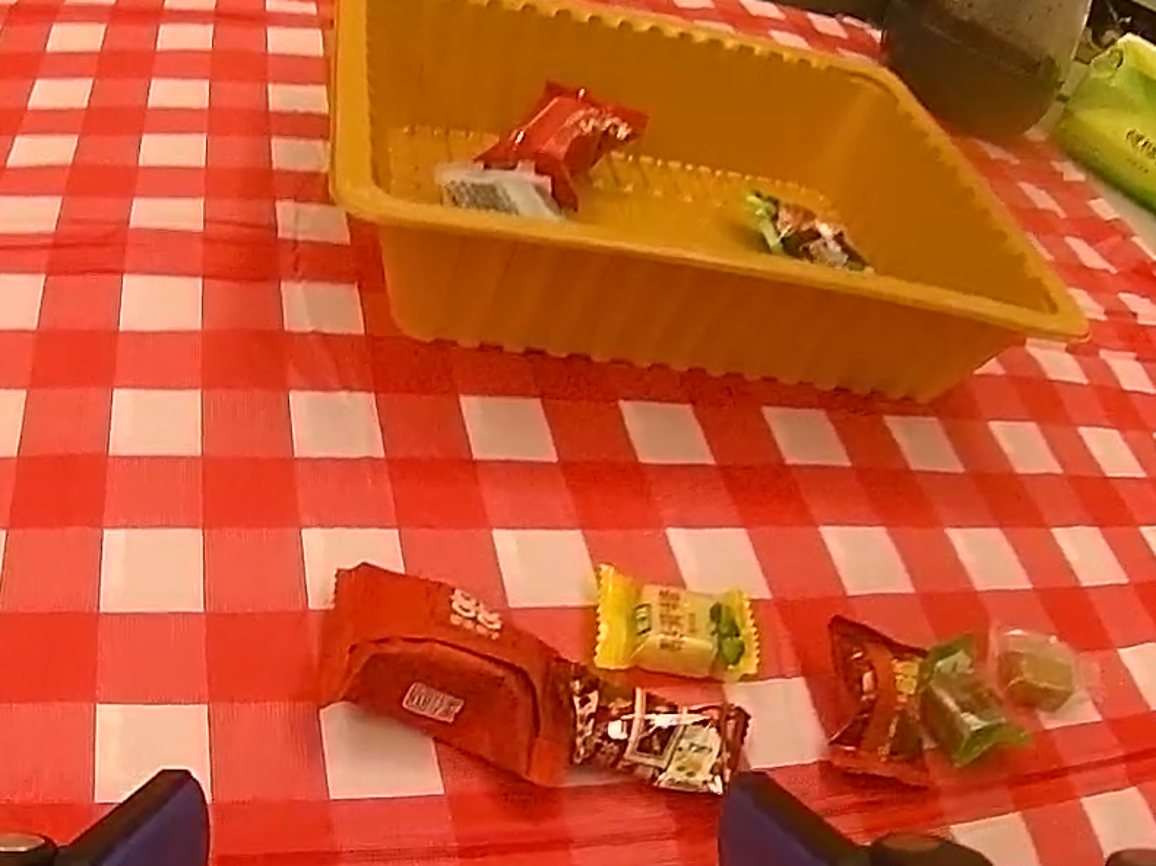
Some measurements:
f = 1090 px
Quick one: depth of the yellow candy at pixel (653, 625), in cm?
28.7 cm
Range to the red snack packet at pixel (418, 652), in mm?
248 mm
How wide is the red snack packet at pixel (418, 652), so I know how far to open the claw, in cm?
3.5 cm
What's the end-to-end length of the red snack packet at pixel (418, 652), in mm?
64 mm
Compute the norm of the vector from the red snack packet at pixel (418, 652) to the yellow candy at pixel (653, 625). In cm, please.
7.2 cm
